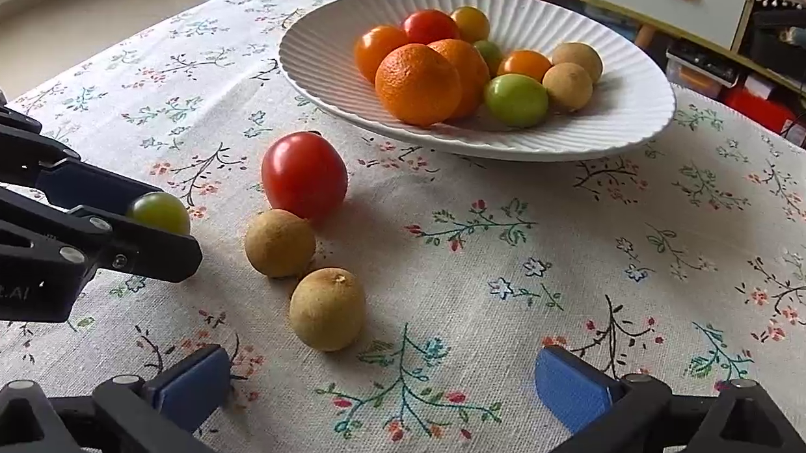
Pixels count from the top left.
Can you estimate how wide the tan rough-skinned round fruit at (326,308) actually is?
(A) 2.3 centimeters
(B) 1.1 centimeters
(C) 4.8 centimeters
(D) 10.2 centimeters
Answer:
(A) 2.3 centimeters
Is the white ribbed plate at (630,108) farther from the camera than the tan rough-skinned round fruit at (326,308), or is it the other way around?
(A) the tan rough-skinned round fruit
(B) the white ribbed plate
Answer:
(B) the white ribbed plate
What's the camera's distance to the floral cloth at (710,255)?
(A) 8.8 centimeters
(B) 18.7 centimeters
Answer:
(B) 18.7 centimeters
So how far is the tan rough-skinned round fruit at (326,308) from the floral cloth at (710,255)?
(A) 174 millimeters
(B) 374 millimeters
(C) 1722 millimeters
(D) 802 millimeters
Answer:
(A) 174 millimeters
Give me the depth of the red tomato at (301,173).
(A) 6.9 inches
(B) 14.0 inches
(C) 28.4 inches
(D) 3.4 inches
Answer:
(A) 6.9 inches
